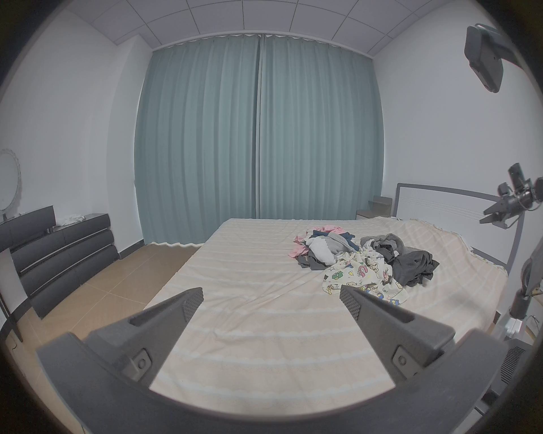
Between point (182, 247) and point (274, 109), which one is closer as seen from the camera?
point (274, 109)

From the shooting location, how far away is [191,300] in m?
0.078

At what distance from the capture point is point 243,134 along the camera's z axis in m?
1.473

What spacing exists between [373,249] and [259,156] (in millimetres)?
1358

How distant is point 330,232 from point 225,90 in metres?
1.842

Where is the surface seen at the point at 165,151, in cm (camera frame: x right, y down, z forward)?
(-127.1, -79.4, 143.6)

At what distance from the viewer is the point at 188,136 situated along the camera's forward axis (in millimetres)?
1431

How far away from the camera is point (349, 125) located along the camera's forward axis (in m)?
1.523

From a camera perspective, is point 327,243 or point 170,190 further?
point 170,190

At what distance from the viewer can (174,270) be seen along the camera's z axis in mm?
1214

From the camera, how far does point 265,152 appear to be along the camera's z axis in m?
1.537

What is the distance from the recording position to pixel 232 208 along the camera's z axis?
167.5 cm

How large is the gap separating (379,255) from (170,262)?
1.781 meters

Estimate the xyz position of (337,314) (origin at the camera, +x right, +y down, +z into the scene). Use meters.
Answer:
(0.197, 0.287, 0.360)

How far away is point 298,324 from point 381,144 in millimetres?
2309

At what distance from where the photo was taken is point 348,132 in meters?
1.545

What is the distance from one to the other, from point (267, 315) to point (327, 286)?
0.815ft

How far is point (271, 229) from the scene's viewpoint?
3.759 feet

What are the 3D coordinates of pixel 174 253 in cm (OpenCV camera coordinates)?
(-116.7, 43.7, 155.6)

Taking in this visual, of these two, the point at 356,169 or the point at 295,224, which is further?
the point at 356,169

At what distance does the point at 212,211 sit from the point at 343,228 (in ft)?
4.662
